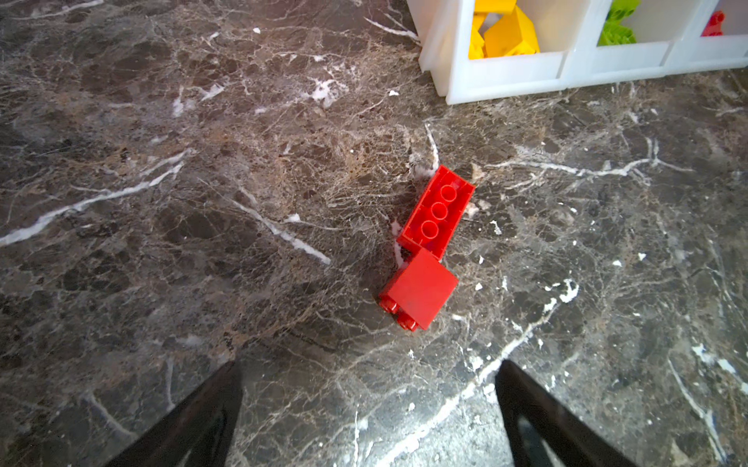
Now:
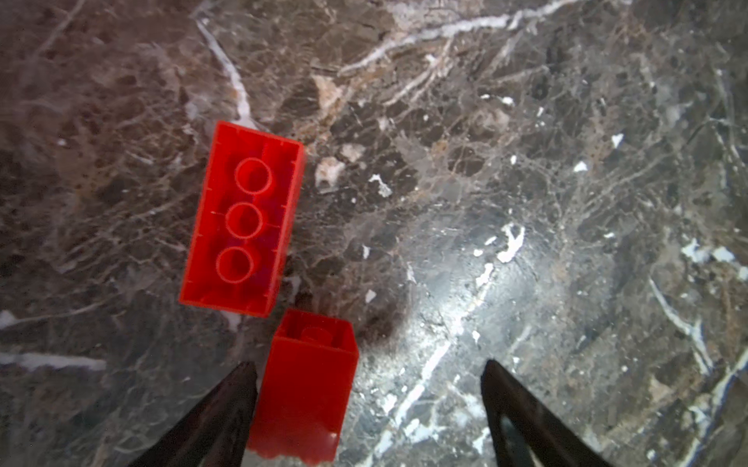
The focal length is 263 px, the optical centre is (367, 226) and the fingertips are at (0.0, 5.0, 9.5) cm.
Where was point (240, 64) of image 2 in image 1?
[439, 146]
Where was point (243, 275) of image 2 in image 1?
[432, 236]
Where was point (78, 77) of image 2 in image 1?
[368, 128]
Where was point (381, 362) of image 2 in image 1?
[477, 331]
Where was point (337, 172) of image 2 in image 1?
[474, 212]
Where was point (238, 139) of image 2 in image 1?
[447, 175]
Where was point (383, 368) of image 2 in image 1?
[478, 336]
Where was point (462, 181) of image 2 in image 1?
[542, 243]
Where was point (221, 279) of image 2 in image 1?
[422, 233]
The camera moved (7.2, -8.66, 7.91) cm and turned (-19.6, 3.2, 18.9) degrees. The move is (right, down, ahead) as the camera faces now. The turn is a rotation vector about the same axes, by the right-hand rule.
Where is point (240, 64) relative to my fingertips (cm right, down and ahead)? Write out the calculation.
Match in image 1: (439, 146)
Lens distortion: small
With the camera's turn undone = (439, 146) rotated by (19.6, -3.2, -18.9) degrees = (385, 12)
Parallax in x = 385 − 240 = 145 px
Pixels from centre = 385 − 367 = 18 px
Depth = (focal length × move right − pixels from centre × move ahead) / parallax = (263 × 7.2 − 18 × 7.91) / 145 = (1893.6 − 142.38) / 145 = 1751.22 / 145 = 12.1 cm
Right of the camera ≈ -5.8 cm
Down from the camera ≈ -7.0 cm
Offset = (right, down, depth) − fingertips = (-5.8, -7.0, 12.1) − (0.0, 5.0, 9.5) = (-5.8, -12.0, 2.6) cm
Is that point where the fingertips would close? no
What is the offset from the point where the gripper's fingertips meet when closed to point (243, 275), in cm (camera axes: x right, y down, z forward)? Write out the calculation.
Match in image 1: (432, 236)
Lens distortion: small
With the camera's turn undone = (432, 236) rotated by (19.6, -3.2, -18.9) degrees = (405, 125)
Parallax in x = 405 − 243 = 162 px
Pixels from centre = 405 − 367 = 38 px
Depth = (focal length × move right − pixels from centre × move ahead) / parallax = (263 × 7.2 − 38 × 7.91) / 162 = (1893.6 − 300.58) / 162 = 1593.02 / 162 = 9.8 cm
Right of the camera = (x − centre x) × depth / focal length = (243 − 367) × 9.8 / 263 = -4.6 cm
Down from the camera = (y − centre y) × depth / focal length = (275 − 226) × 9.8 / 263 = 1.8 cm
Offset = (right, down, depth) − fingertips = (-4.6, 1.8, 9.8) − (0.0, 5.0, 9.5) = (-4.6, -3.2, 0.3) cm
Is that point where the fingertips would close? no
